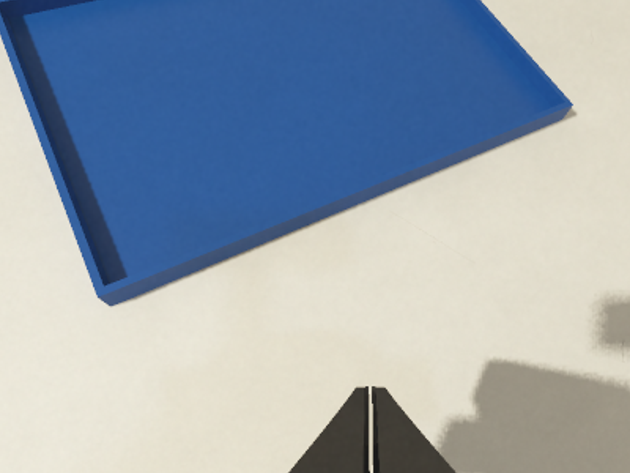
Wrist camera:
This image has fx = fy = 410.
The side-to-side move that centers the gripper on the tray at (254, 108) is 6.0 centimetres left.
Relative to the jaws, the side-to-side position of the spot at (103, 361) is 10.5 centimetres left.
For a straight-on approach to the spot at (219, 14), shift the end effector 8.6 centimetres left and 13.6 centimetres up.
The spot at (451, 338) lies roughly 8.7 centimetres from the fingertips.
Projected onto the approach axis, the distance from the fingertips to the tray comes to 14.5 centimetres.
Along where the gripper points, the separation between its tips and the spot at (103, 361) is 5.5 centimetres.
